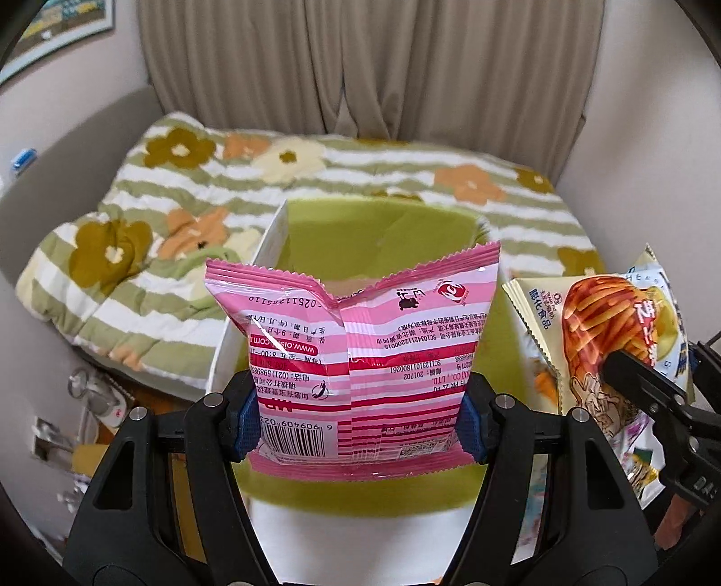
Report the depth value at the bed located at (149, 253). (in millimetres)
612 millimetres
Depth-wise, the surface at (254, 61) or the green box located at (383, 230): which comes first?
The green box located at (383, 230)
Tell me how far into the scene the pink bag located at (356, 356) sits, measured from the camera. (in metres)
0.081 metres
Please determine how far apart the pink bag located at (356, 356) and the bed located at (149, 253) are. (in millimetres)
796 millimetres
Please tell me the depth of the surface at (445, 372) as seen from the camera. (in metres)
0.084 metres
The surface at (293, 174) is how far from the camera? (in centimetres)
89.4 centimetres
